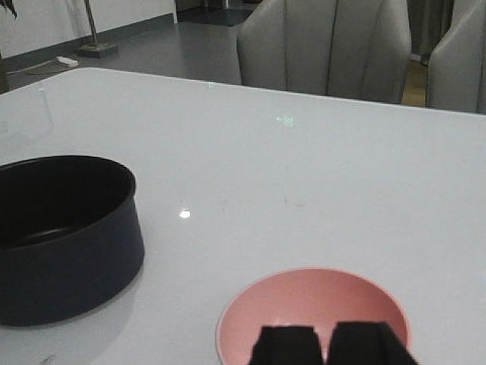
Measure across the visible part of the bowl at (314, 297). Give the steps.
Physical span ≈ 13.3 cm
Edge pixels: (216, 335), (394, 298)
Apparent span = √((394 − 216)² + (335 − 298)²) = 182 px
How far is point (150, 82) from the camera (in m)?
1.011
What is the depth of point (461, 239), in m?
0.542
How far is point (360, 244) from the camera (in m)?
0.535
